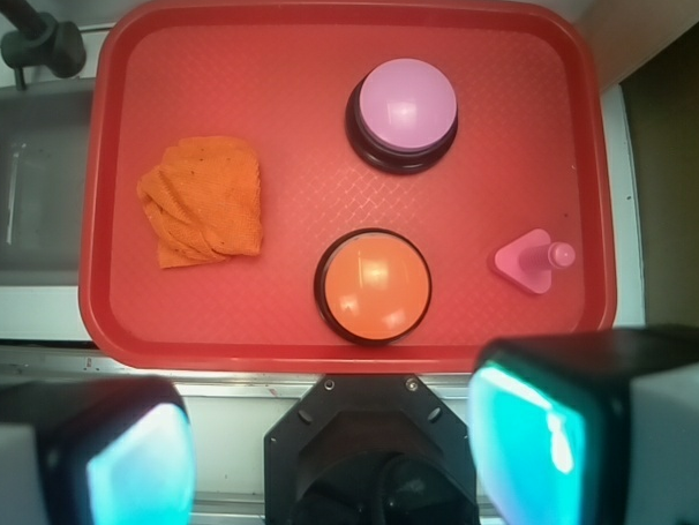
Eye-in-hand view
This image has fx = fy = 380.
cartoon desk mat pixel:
Cartoon desk mat not visible
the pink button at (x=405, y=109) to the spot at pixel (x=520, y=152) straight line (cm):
10.9
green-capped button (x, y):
Not found
